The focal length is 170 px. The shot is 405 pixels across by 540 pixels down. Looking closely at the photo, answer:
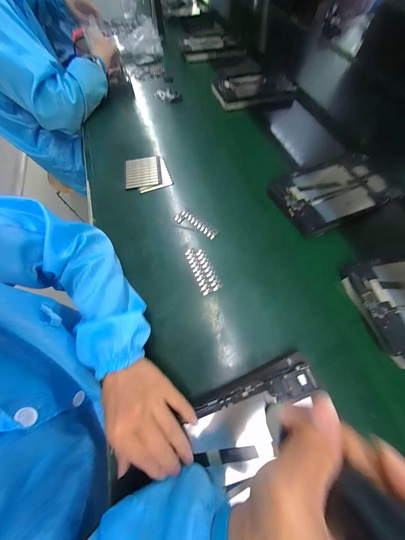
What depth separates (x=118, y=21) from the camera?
750mm

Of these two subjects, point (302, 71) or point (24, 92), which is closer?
point (24, 92)

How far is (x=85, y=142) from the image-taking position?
21.60 inches

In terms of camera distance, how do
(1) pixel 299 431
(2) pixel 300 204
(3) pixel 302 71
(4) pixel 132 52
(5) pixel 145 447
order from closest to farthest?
(1) pixel 299 431, (5) pixel 145 447, (2) pixel 300 204, (4) pixel 132 52, (3) pixel 302 71

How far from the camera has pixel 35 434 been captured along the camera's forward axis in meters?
0.17

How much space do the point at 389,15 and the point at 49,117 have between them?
3.843 ft

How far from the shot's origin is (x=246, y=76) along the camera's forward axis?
598 millimetres

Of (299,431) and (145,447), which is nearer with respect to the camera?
(299,431)

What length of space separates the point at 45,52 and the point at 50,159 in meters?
0.31

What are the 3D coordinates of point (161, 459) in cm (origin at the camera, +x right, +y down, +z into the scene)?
(-4.5, 20.8, 18.8)

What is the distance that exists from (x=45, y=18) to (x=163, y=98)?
55.1 centimetres

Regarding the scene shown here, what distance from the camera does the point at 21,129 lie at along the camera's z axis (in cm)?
55.9

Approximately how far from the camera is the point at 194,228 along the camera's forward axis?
37.0 centimetres

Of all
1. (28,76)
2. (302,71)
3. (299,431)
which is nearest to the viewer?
(299,431)

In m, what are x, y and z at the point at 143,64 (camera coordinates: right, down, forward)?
(-0.234, -0.816, 0.678)

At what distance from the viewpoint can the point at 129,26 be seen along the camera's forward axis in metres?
0.74

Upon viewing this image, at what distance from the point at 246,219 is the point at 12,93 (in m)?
0.74

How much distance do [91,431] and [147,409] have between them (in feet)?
0.53

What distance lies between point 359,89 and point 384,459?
135.8cm

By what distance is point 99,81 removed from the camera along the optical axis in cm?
51.4

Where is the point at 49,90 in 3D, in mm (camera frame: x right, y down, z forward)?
(-397, -466, 445)

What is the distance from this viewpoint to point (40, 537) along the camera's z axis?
0.533 ft

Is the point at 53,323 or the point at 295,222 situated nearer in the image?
the point at 53,323
